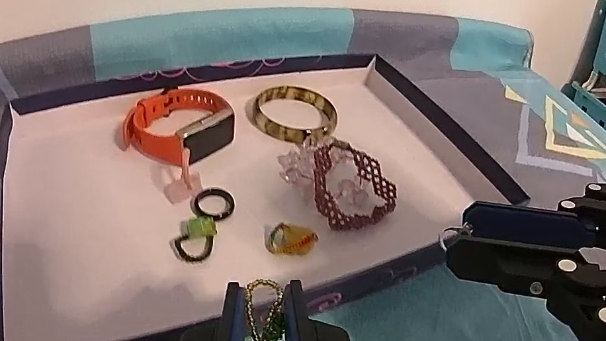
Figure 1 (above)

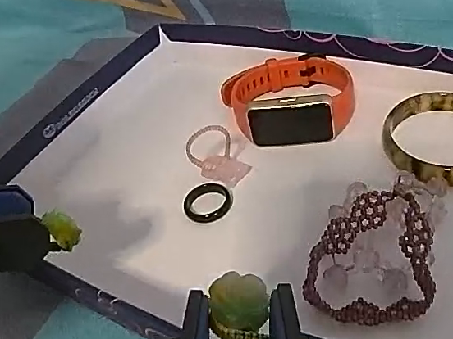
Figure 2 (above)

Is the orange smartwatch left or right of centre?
right

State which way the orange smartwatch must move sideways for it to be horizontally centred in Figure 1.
right

